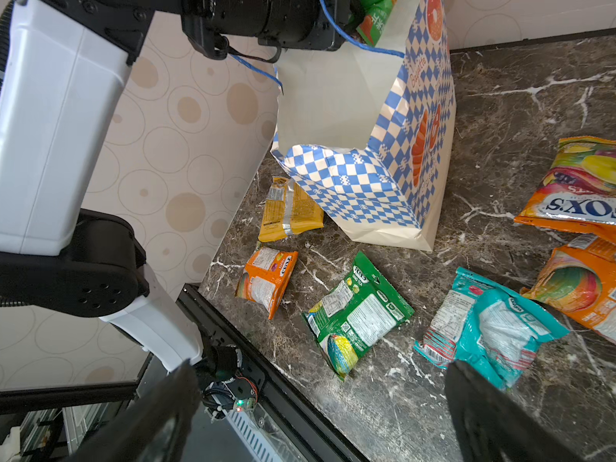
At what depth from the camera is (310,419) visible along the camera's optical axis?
17.49 inches

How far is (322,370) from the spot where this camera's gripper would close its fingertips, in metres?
0.411

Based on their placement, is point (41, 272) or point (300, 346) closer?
point (41, 272)

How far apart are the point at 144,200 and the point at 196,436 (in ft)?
1.688

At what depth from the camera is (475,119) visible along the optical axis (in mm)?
454

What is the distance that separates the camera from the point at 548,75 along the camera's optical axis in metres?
0.409

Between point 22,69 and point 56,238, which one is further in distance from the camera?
point 56,238

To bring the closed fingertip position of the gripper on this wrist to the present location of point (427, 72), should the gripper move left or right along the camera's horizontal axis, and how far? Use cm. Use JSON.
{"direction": "right", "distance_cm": 12.2}

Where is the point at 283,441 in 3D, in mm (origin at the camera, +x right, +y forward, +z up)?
(-41, 456, -342)

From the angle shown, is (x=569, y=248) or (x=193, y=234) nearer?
(x=569, y=248)

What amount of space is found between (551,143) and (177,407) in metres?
0.534

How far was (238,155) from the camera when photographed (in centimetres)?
80.4

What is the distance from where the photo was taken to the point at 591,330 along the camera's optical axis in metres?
0.287

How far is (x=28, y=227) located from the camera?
0.212m

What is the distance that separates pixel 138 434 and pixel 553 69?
2.098ft

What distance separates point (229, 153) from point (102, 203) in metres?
0.327

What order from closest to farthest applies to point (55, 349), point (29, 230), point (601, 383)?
point (29, 230), point (601, 383), point (55, 349)

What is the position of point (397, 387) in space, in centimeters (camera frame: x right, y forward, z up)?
(13.6, 38.5, -22.0)

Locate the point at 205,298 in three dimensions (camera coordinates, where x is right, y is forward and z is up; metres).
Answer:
(-0.276, 0.716, -0.170)

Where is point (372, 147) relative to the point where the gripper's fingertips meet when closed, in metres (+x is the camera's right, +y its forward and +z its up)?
(0.051, 0.125, 0.117)

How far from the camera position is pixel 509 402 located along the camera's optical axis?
69mm

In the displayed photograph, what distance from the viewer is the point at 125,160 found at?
61.0 centimetres

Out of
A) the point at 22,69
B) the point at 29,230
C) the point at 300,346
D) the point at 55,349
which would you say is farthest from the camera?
the point at 55,349

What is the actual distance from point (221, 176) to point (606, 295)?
803mm

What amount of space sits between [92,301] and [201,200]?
52.0cm

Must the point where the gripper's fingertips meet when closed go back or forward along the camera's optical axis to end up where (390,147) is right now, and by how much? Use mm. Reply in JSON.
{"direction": "forward", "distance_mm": 135}

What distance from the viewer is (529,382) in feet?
0.995
